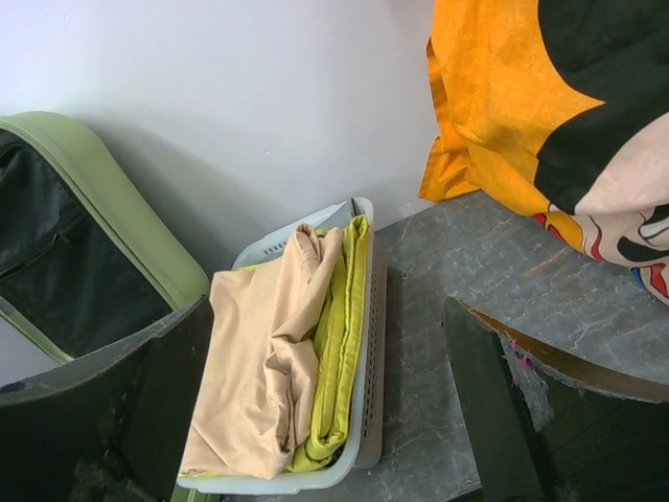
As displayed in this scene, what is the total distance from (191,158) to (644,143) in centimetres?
54.5

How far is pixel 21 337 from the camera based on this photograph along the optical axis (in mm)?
787

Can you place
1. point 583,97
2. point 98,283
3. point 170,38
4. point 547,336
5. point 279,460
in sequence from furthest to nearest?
point 98,283 → point 170,38 → point 547,336 → point 279,460 → point 583,97

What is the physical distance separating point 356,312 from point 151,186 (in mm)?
431

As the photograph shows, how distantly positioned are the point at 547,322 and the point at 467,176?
23.4 cm

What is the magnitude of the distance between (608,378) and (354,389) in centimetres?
31.6

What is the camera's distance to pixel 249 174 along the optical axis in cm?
62.3

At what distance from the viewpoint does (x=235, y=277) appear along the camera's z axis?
565mm

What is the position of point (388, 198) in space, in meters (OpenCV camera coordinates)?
(0.087, -0.083, 0.634)

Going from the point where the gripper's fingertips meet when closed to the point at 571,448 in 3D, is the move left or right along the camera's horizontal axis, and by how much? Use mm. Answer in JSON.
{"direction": "right", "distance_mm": 44}

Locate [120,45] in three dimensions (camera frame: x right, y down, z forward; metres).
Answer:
(-0.259, -0.252, 0.494)

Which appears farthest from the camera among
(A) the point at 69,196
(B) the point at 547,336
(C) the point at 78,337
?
(C) the point at 78,337

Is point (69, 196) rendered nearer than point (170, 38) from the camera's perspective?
No

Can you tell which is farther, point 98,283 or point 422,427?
point 98,283

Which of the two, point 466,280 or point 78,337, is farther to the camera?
point 78,337

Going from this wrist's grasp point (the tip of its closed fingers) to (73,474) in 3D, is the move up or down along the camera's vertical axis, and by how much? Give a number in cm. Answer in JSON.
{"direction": "down", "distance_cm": 1.7}

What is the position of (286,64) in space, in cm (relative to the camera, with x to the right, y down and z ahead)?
(-5.5, -22.7, 49.2)

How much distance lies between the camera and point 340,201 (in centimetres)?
64.8

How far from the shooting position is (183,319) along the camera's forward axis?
0.122 metres

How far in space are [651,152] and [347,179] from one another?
0.408m

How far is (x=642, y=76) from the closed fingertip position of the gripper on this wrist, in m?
0.247

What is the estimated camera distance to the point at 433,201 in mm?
609

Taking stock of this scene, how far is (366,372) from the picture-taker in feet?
1.354

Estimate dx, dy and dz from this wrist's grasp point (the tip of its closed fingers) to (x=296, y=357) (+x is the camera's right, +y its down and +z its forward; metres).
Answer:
(-0.031, 0.076, 0.226)

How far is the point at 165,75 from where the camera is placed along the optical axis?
0.517 m

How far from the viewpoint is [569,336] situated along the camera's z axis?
0.389 m

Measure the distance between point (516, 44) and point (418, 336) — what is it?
1.053 ft
